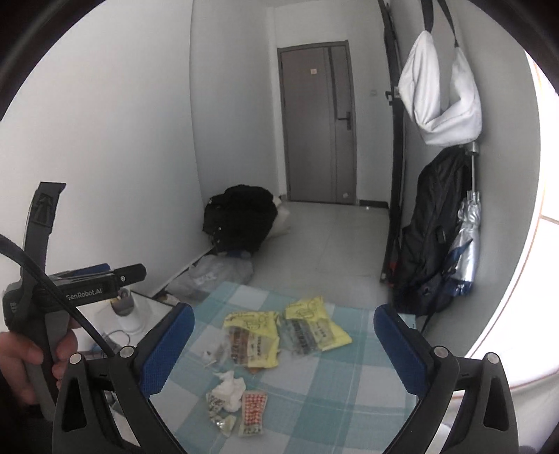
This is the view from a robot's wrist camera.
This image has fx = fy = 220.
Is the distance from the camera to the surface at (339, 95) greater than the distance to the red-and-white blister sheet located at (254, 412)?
Yes
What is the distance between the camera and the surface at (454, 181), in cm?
Around 34.7 cm
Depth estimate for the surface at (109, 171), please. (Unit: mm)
Around 686 mm
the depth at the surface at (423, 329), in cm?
Around 58.2 cm
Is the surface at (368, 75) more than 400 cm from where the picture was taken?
No
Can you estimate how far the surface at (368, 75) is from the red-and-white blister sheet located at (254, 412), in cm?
Around 267.7 cm
